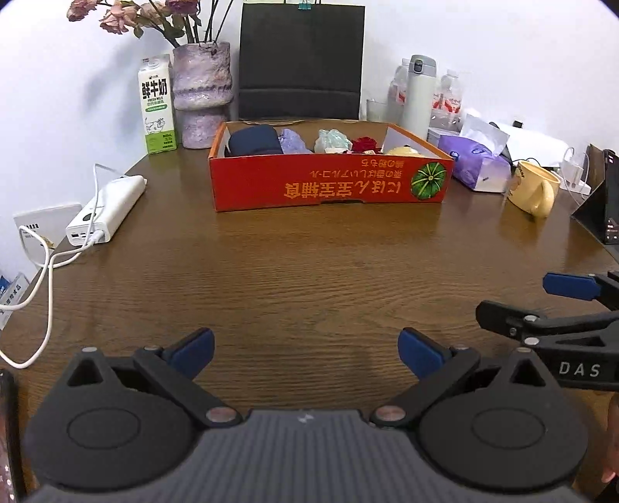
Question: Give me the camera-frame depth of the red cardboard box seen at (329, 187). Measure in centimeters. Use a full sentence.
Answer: The red cardboard box seen at (329, 187) is at a depth of 34.5 centimeters.

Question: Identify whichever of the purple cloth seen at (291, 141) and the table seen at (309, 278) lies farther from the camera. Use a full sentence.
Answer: Comparing the table seen at (309, 278) and the purple cloth seen at (291, 141), the more distant object is the purple cloth.

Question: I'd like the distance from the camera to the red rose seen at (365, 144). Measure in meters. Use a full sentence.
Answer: The distance from the camera to the red rose seen at (365, 144) is 0.489 meters.

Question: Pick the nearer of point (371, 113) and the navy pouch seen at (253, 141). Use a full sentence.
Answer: From the camera's viewpoint, the closer of point (371, 113) and the navy pouch seen at (253, 141) is the navy pouch seen at (253, 141).

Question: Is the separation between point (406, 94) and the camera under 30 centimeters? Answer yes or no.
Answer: no

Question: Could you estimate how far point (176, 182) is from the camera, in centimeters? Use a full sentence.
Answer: The estimated depth of point (176, 182) from the camera is 42.1 centimeters.

